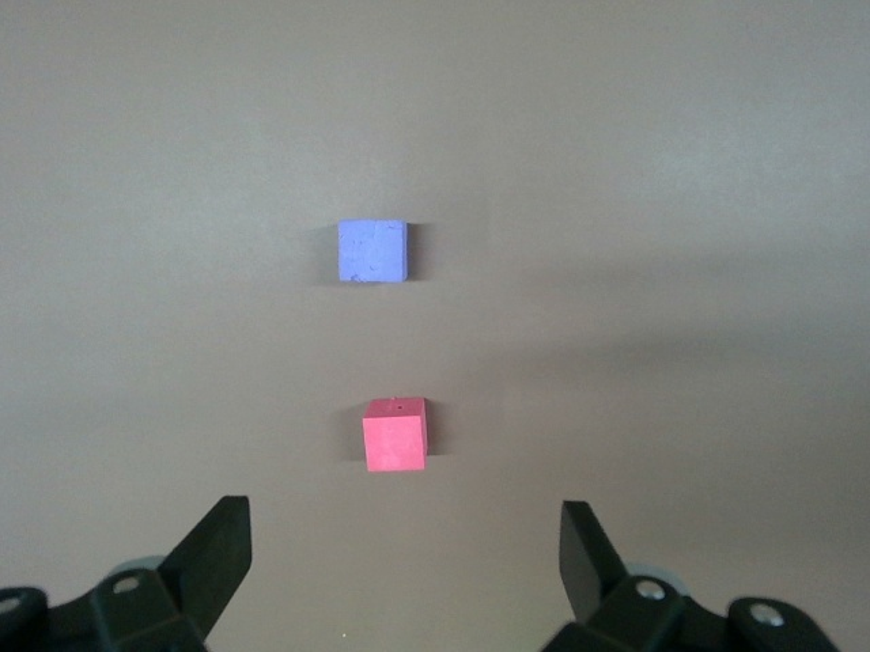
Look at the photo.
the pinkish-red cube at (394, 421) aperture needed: 6.3 cm
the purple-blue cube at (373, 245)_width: 6.4 cm
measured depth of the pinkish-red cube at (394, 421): 53.7 cm
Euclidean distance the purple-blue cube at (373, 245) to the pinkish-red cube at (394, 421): 17.8 cm
